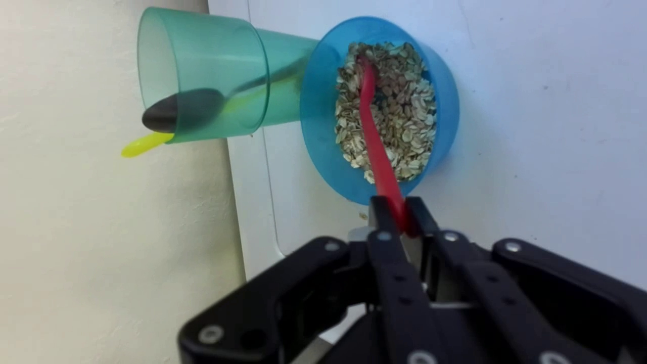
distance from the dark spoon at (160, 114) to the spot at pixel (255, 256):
29.6 centimeters
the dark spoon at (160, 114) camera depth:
22.0 centimeters
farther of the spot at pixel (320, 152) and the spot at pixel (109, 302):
The spot at pixel (109, 302)
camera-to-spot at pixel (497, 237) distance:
23.7 centimeters
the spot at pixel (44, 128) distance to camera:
41.1 centimeters
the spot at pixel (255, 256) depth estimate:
48.3 centimeters
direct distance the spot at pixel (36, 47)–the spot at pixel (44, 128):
8.7 centimeters
